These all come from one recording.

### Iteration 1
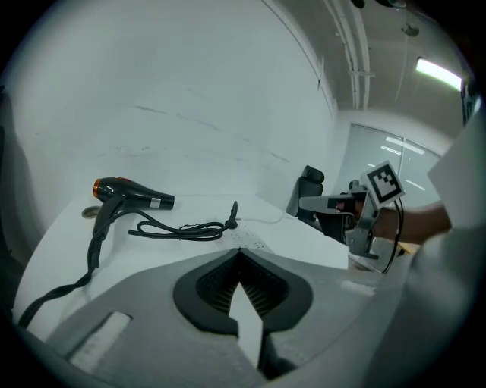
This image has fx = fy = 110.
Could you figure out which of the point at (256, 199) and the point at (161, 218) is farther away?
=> The point at (256, 199), I'd say.
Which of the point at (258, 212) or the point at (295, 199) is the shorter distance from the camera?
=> That would be the point at (258, 212).
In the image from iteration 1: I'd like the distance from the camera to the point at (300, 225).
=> Roughly 0.491 m.

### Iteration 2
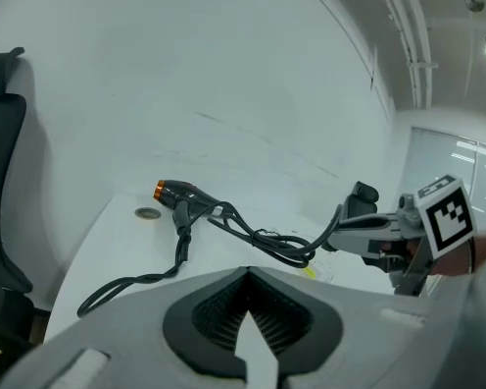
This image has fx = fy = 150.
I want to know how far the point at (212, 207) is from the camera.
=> Roughly 0.434 m.
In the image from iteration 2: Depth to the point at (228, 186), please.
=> I'd estimate 0.581 m.
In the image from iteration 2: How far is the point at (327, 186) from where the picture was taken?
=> It's about 0.932 m away.
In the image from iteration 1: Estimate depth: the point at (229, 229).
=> It's about 0.300 m away.
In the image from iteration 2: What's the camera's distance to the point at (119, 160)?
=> It's 0.372 m away.
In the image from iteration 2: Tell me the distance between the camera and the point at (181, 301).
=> Estimated at 0.060 m.
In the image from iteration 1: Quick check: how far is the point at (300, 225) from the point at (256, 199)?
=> About 0.312 m, straight-line.
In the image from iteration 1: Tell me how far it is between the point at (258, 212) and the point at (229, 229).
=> They're about 0.248 m apart.
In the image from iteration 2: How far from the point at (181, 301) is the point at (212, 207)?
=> Around 0.379 m.
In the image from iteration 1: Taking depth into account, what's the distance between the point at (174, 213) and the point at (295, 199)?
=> The distance is about 1.283 m.
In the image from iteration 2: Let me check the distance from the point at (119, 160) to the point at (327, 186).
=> Roughly 1.107 m in a straight line.
